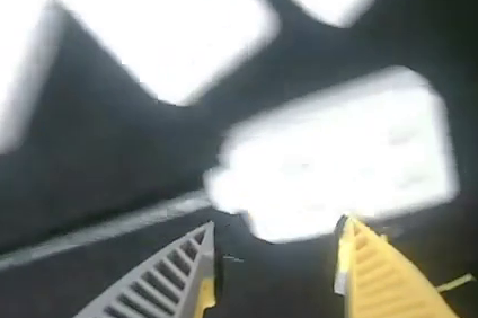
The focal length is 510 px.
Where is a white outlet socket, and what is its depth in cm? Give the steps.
Position in the image: (342, 157)
Endpoints: (209, 194), (447, 126)
Size in pixels = sqrt((447 - 209)^2 + (194 - 126)^2) = 248 px
Physical size ≈ 6.6 cm
Depth = focal length * physical size / size in pixels = 510 * 6.6 / 248 = 13.6 cm
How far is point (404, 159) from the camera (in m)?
0.14
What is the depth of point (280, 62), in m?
0.13
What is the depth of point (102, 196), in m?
0.14
